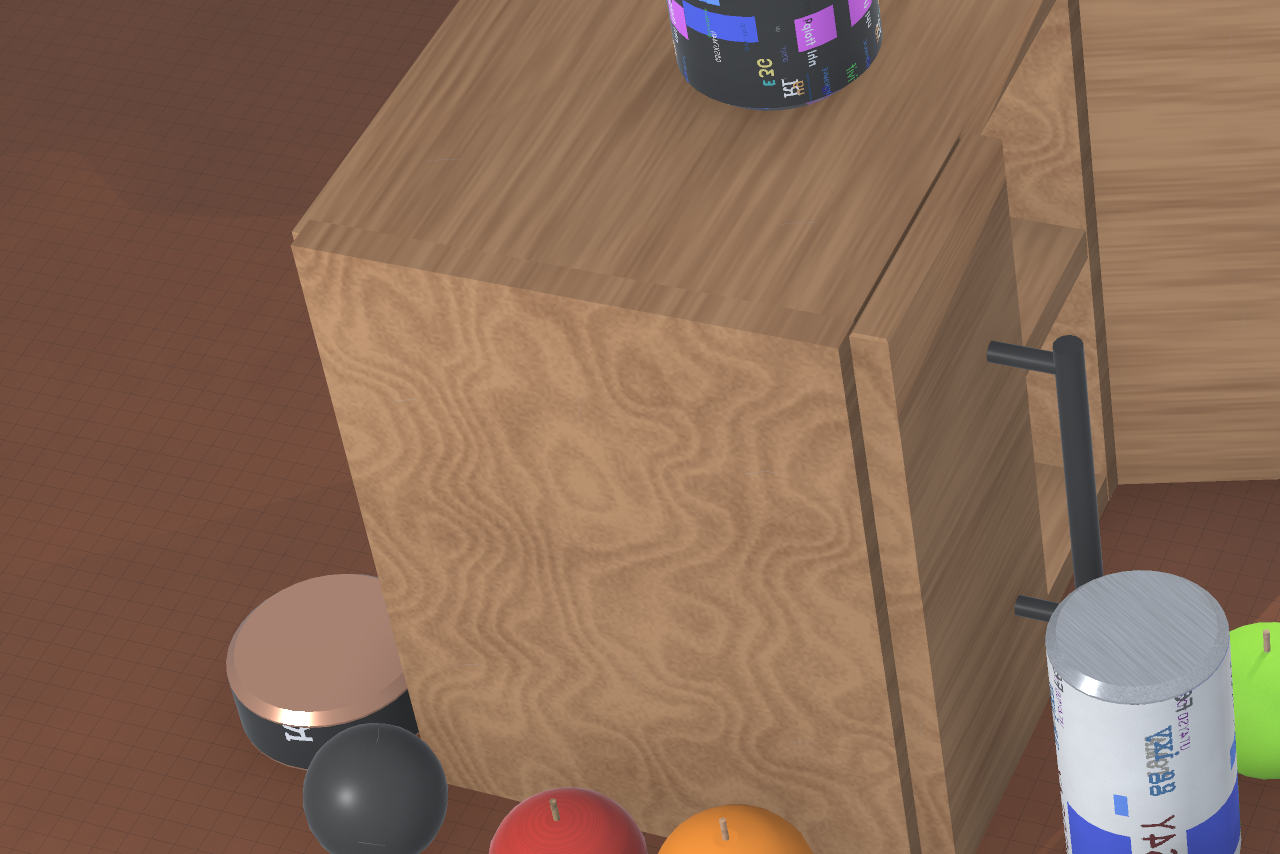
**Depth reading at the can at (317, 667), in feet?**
5.2 ft

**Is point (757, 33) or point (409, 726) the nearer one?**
Point (757, 33)

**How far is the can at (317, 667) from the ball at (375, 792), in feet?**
0.3 ft

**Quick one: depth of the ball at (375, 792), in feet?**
4.9 ft

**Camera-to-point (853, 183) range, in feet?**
4.5 ft

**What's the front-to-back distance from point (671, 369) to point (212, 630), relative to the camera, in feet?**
1.0 ft

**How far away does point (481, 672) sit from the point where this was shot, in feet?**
5.0 ft

